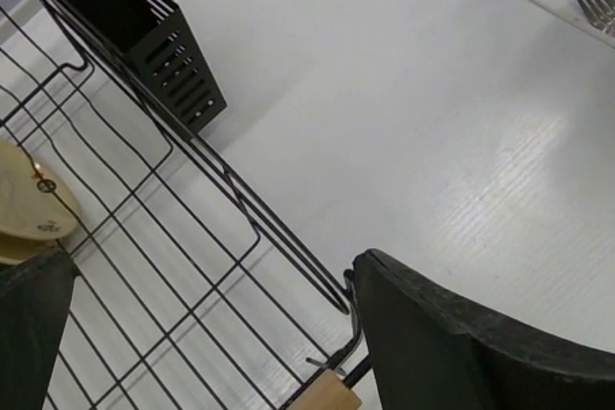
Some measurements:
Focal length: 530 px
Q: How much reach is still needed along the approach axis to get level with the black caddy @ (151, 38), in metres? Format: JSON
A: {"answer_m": 0.201}
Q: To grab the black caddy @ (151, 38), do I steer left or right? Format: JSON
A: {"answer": "left"}
